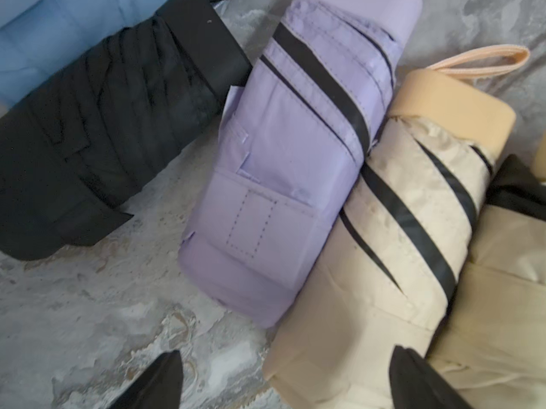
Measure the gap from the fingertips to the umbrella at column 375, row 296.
about 43 millimeters
